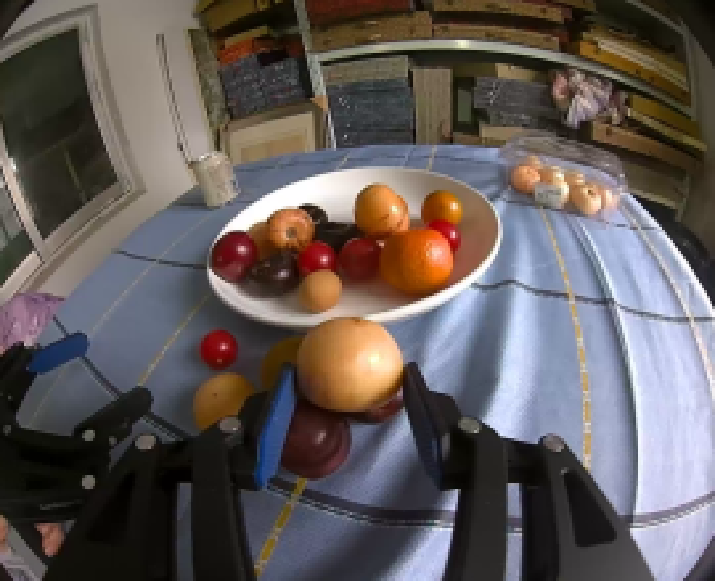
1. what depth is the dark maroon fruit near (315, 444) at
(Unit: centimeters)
Approximately 10.6 cm.
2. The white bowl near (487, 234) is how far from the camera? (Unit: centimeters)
It's roughly 20.8 cm from the lens.
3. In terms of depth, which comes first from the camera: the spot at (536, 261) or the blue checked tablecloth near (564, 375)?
Should be the blue checked tablecloth near (564, 375).
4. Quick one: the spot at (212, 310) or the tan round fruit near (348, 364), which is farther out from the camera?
The spot at (212, 310), it's more distant.
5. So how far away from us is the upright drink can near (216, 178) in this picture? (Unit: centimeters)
Depth: 40.0 cm.
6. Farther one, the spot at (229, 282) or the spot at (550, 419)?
My answer is the spot at (229, 282).
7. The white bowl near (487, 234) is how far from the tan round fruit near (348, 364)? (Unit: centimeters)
Looks like 16.5 cm.
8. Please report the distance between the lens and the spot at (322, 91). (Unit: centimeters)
112.2 cm or so.
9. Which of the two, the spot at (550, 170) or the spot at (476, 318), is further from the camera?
The spot at (550, 170) is the farther one.
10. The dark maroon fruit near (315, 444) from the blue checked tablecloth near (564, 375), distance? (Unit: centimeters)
Somewhere around 14.9 cm.
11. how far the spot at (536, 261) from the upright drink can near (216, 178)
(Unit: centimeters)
Somewhere around 45.0 cm.
